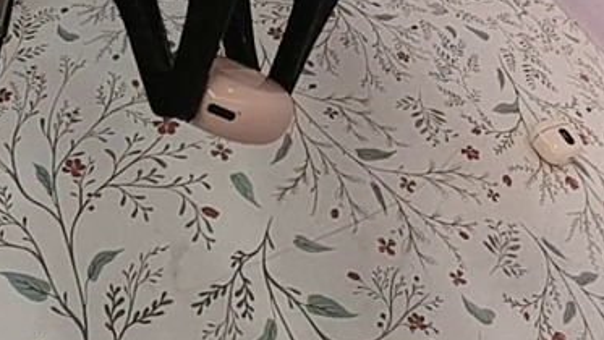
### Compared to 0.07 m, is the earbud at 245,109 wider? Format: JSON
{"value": false}

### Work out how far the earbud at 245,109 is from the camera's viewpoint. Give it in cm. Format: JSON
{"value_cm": 17.6}

